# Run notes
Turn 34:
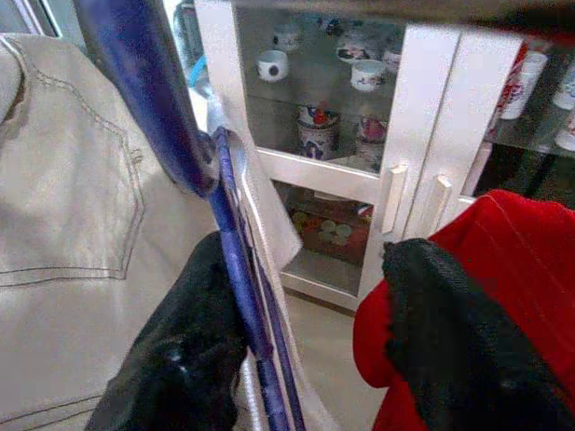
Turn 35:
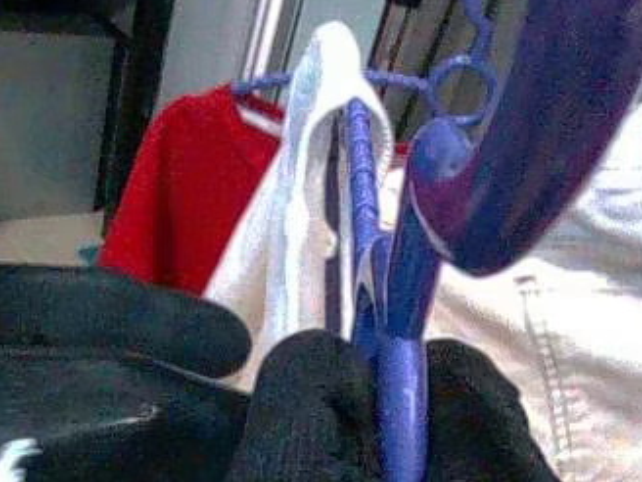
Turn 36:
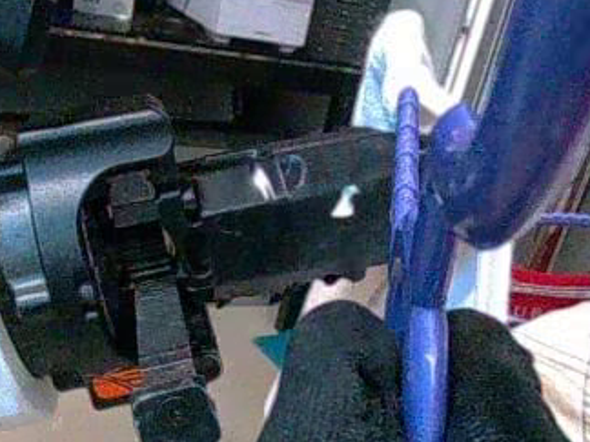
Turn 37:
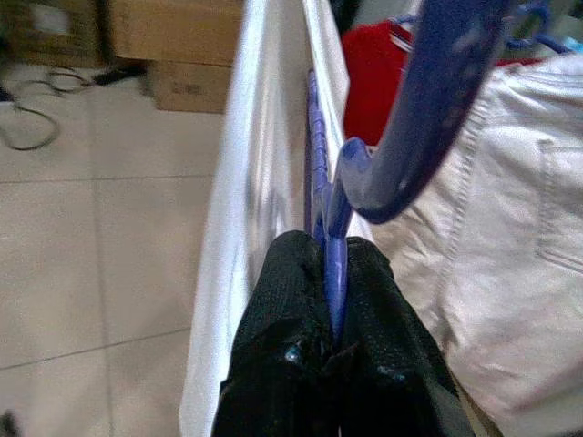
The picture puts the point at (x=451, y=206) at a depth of forty centimetres.
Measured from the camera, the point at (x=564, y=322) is thirty-nine centimetres away.
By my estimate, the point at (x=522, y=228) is thirty-six centimetres from the camera.
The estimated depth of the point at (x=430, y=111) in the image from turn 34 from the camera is fifty-one centimetres.
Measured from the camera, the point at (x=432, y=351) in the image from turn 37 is six centimetres away.
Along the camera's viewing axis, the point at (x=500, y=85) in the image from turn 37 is thirty-three centimetres out.
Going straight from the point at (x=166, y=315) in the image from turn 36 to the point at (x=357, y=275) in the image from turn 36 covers five centimetres.
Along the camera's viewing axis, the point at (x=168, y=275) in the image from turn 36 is sixteen centimetres out.
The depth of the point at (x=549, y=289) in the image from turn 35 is thirty-seven centimetres.
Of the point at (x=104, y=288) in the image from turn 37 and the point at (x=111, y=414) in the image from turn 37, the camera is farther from the point at (x=104, y=288) in the image from turn 37.
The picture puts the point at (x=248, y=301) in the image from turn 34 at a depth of eight centimetres.
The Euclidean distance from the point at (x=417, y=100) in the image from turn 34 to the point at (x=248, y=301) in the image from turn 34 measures fifty centimetres.
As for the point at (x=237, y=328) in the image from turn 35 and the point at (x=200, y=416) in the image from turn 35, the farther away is the point at (x=237, y=328) in the image from turn 35.
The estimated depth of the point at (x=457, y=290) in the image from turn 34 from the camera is seven centimetres.
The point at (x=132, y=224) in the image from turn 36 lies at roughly fifteen centimetres from the camera.
